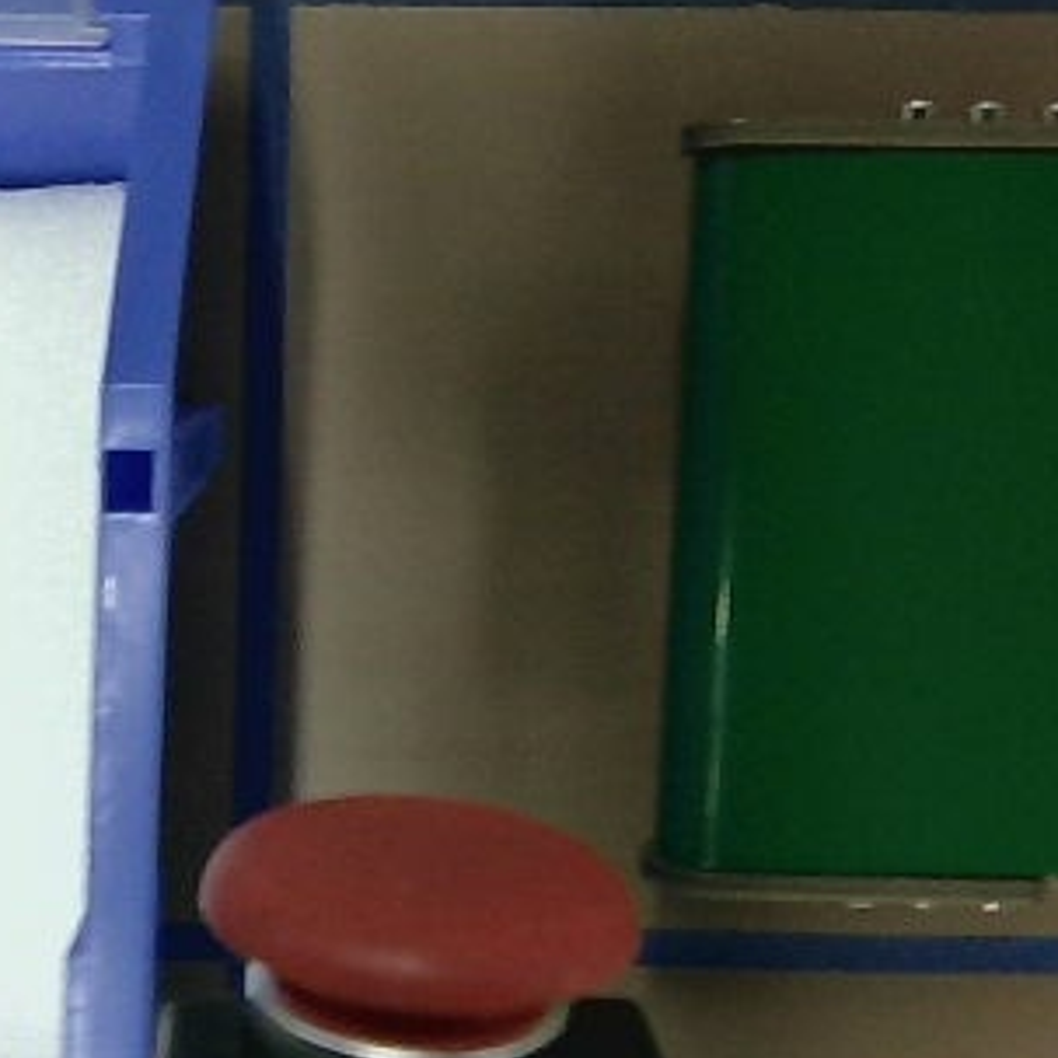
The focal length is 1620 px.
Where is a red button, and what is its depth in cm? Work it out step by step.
Location: (417, 920)
Edges: (199, 894), (633, 949)
Span in the image = √((633 − 199)² + (949 − 894)²) = 437 px
Actual span ≈ 4.1 cm
Depth = focal length × actual span / span in the image = 1620 × 4.1 / 437 = 15.2 cm
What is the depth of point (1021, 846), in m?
0.342
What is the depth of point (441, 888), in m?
0.151
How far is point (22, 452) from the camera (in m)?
0.376
